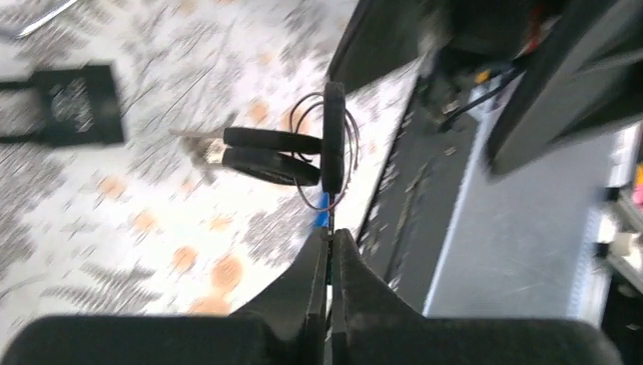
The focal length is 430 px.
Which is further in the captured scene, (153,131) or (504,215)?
(504,215)

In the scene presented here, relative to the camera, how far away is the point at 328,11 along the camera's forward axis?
1.398 feet

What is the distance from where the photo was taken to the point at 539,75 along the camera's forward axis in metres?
0.114

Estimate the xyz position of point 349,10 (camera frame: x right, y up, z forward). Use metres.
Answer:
(0.030, 0.178, 0.442)

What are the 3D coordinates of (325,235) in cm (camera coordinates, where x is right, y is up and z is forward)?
(0.2, -1.7, 13.5)

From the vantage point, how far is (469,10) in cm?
19.2

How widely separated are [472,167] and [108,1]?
43.6 centimetres

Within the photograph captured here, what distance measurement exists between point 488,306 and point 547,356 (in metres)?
0.594

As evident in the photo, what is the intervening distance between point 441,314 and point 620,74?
1.402ft

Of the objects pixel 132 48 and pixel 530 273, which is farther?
pixel 530 273

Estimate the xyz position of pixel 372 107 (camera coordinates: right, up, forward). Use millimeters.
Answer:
(55, 80, 457)

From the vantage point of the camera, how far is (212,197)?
0.360 metres

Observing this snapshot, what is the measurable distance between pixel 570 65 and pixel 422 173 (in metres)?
0.386

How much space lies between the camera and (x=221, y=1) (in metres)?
0.364

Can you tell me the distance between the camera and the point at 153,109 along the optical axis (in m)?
0.334

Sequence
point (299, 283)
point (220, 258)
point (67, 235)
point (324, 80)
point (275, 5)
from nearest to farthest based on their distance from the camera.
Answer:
point (299, 283) → point (67, 235) → point (220, 258) → point (275, 5) → point (324, 80)

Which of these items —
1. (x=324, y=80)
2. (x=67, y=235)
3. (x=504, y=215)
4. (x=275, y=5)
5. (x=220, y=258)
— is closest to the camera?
(x=67, y=235)

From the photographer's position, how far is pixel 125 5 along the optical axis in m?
0.323

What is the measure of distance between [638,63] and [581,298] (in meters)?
0.717

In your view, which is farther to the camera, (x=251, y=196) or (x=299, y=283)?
(x=251, y=196)

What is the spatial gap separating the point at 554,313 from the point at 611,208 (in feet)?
0.855

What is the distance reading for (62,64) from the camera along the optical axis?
0.985ft

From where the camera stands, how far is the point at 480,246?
0.558m
